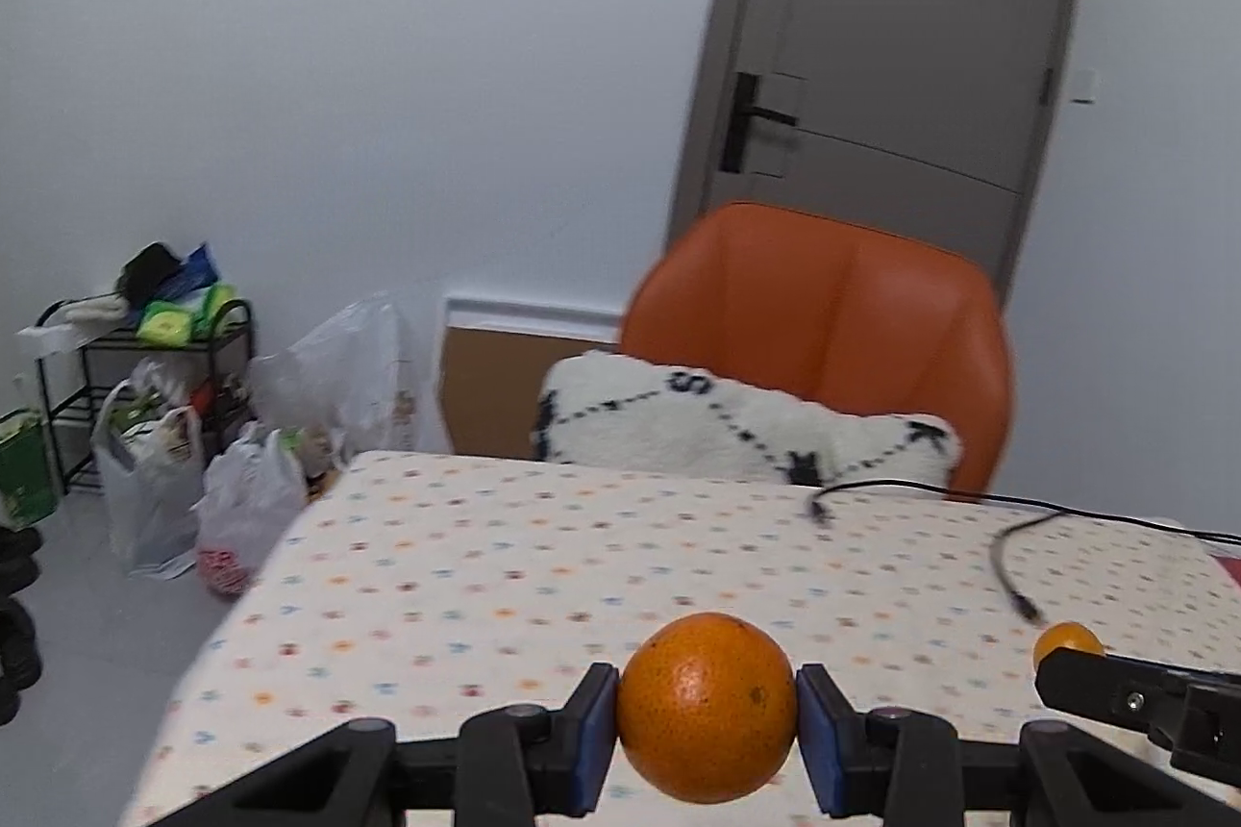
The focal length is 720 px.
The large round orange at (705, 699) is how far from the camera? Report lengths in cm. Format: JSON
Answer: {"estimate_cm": 13.1}
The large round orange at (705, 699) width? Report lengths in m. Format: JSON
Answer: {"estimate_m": 0.035}
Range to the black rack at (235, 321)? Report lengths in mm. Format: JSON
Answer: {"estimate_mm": 1372}
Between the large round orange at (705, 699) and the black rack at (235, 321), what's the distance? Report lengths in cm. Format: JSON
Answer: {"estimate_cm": 174.1}
